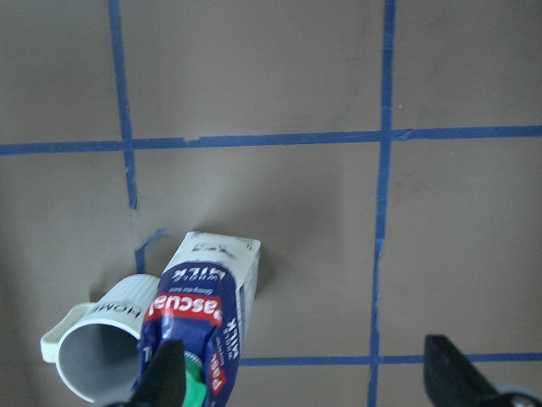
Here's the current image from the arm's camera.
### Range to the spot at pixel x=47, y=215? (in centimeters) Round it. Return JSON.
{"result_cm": 40}

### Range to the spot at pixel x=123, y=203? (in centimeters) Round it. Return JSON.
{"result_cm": 39}

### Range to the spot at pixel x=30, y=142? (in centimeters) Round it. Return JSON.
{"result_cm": 38}

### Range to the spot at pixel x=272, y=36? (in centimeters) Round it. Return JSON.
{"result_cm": 35}

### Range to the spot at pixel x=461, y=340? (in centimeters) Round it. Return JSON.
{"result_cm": 42}

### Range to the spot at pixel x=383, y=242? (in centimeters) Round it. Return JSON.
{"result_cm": 39}

